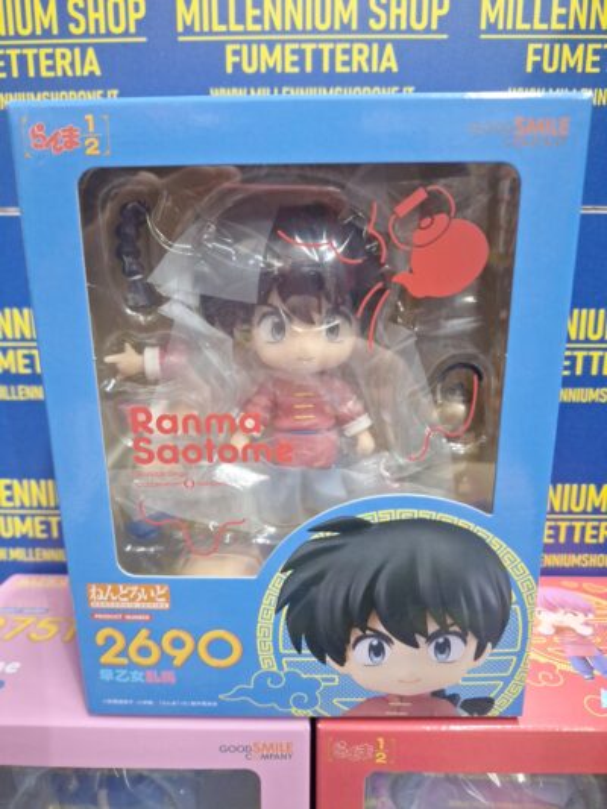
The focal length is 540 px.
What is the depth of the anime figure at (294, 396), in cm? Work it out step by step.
Opposite edges: (102, 368), (503, 368)
True size: about 12.9 cm
Apparent size = 503 - 102 = 401 px
Distance = focal length * true size / apparent size = 540 * 12.9 / 401 = 17.4 cm
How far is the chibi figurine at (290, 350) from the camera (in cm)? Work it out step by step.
Opposite edges: (122, 376), (323, 203)
True size: about 8.5 cm
Apparent size = sqrt((323 - 122)^2 + (376 - 203)^2) = 265 px
Distance = focal length * true size / apparent size = 540 * 8.5 / 265 = 17.3 cm
